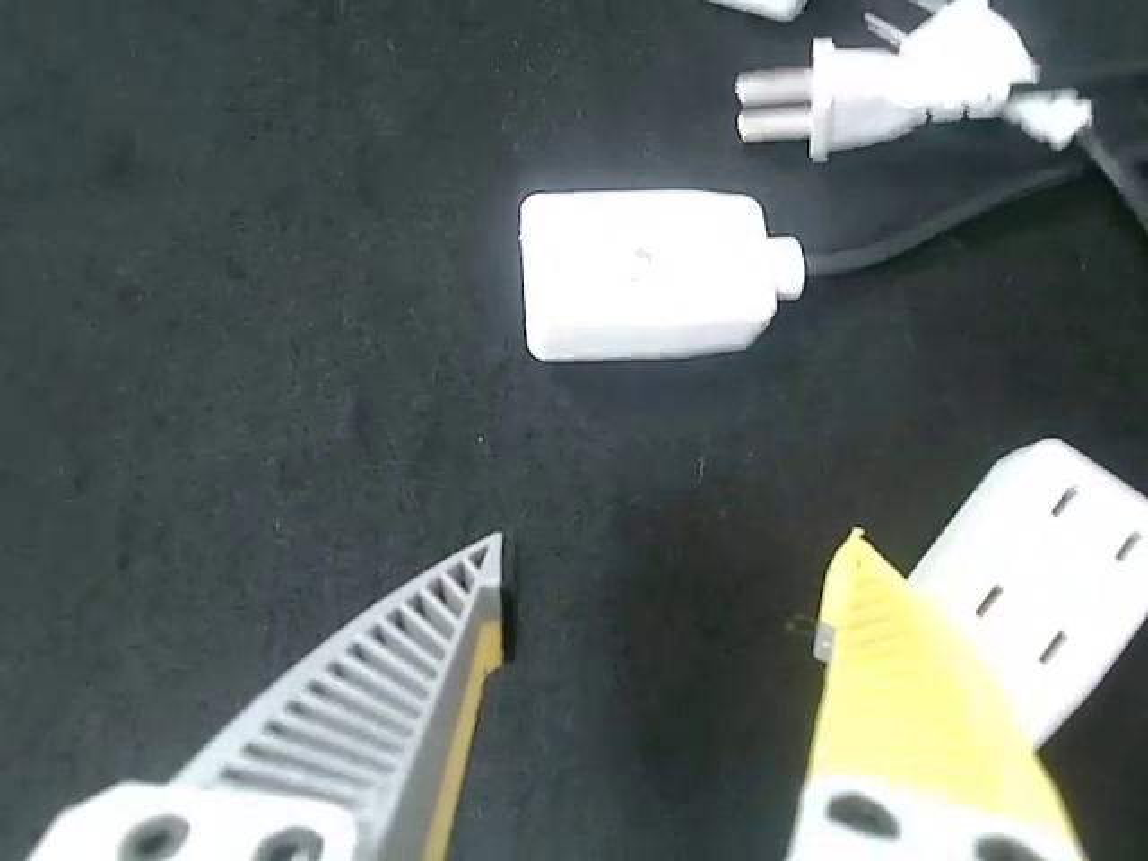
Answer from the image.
If something were placed exactly halfway between the plain white socket block near (x=644, y=275) and the loose plug, would it appear to the right of the plain white socket block near (x=644, y=275)?
A: yes B: no
A
Scanning the photo from its left edge to its right, does the centre come before or after the slotted socket?
A: before B: after
A
Suppose the robot spins its wrist half a turn around the camera's viewing axis. Would the plain white socket block near (x=644, y=275) then appear left or right of the slotted socket?
A: left B: right
B
Seen through the front of a slide of this image, which side holds the loose plug, right or left?
A: left B: right
B
Turn the image a quarter turn counterclockwise. Which of the loose plug or the plain white socket block near (x=644, y=275) would then be further left?
A: the loose plug B: the plain white socket block
A
